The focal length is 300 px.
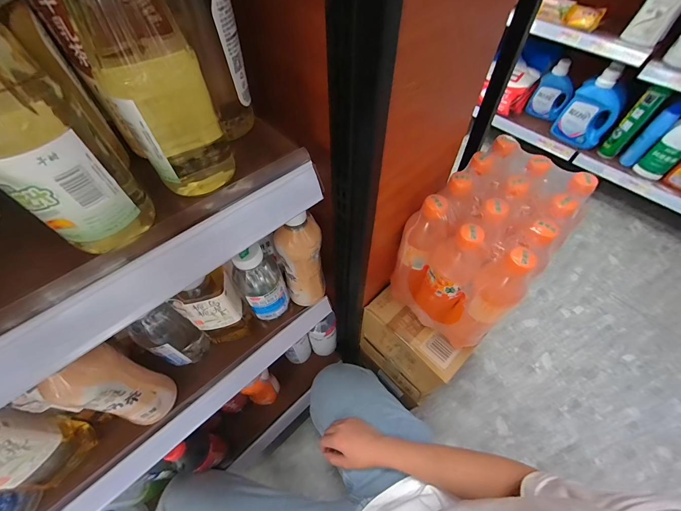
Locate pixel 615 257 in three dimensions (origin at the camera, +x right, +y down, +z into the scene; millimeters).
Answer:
(1054, 7, 1149)

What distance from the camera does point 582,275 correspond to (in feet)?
3.616

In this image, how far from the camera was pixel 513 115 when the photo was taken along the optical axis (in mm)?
1506

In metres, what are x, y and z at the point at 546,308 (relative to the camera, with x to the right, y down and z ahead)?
(0.718, 0.184, 1.046)

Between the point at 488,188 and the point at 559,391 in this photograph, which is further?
the point at 559,391

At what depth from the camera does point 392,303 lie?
57.2cm

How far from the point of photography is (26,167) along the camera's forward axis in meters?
0.162

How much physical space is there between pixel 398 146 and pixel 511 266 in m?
0.237

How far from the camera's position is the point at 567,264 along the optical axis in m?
1.114

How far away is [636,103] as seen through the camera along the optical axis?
105.3 cm

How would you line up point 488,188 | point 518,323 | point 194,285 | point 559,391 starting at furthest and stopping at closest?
point 518,323 → point 559,391 → point 488,188 → point 194,285

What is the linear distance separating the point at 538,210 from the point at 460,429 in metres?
0.708

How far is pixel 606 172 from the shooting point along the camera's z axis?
48.15 inches

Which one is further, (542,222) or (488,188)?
(488,188)

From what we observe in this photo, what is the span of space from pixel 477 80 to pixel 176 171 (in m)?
0.365

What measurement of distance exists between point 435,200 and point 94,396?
450mm

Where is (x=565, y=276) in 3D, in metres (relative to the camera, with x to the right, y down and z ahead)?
(0.822, 0.075, 1.095)

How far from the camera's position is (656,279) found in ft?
3.443

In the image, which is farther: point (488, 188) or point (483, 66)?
point (488, 188)

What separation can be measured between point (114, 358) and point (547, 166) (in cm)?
61.4

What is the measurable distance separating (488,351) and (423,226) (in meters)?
0.732

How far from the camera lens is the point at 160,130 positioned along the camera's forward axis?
213 mm

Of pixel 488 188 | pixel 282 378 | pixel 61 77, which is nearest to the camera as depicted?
pixel 61 77
